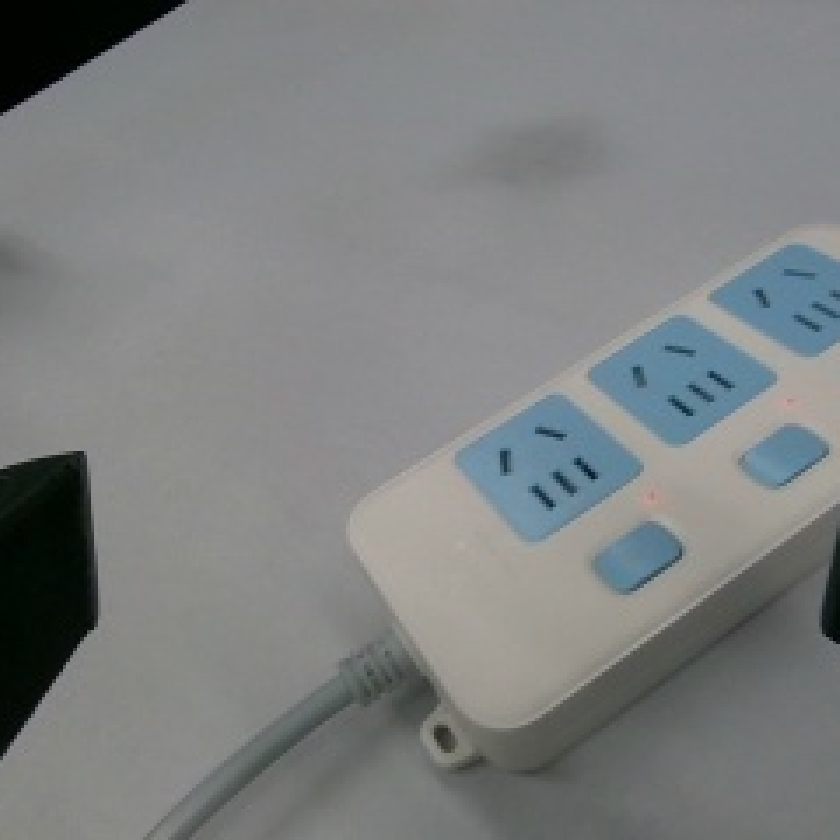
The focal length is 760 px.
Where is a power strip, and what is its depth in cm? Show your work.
Position in the image: (708, 474)
Endpoints: (494, 418), (667, 677)
Size in pixels = sqrt((667 - 494)^2 + (677 - 418)^2) = 311 px
Actual size ≈ 7.3 cm
Depth = focal length * actual size / size in pixels = 760 * 7.3 / 311 = 17.8 cm
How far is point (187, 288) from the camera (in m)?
0.33
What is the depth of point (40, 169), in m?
0.46
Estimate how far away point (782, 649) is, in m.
0.17
